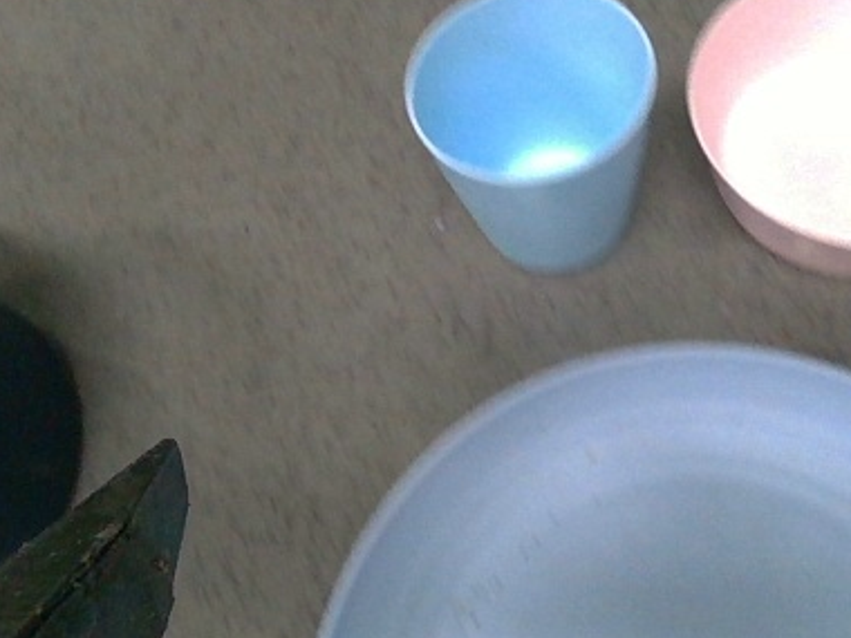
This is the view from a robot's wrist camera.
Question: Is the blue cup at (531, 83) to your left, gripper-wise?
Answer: No

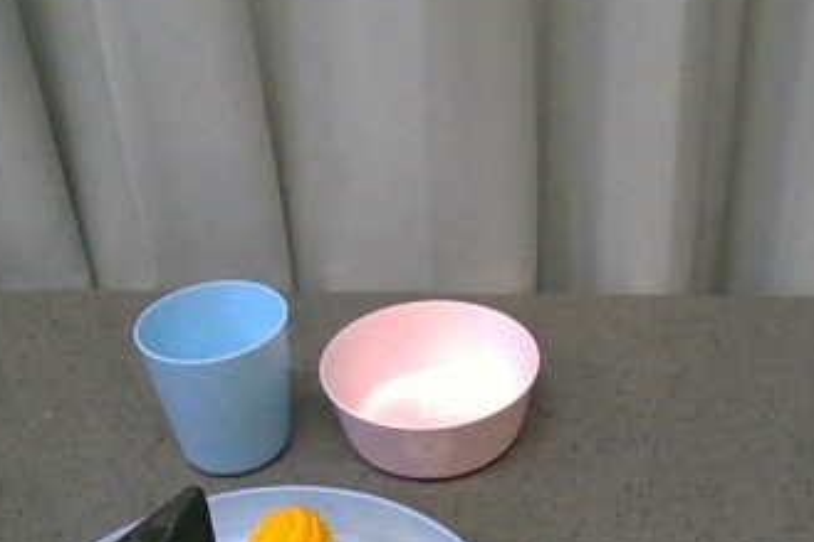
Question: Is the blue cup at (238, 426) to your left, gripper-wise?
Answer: Yes

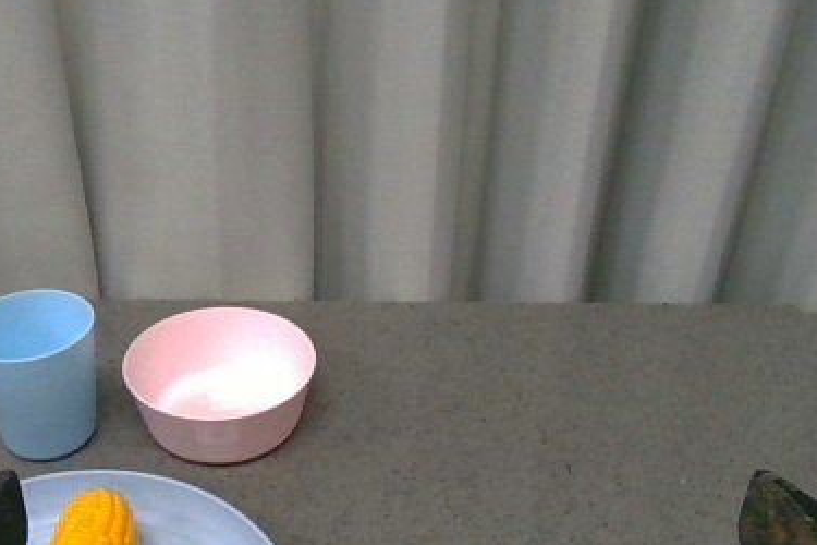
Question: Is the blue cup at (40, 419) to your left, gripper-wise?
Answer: Yes

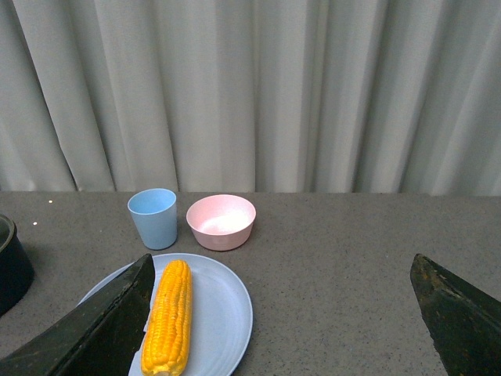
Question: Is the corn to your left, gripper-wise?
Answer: Yes

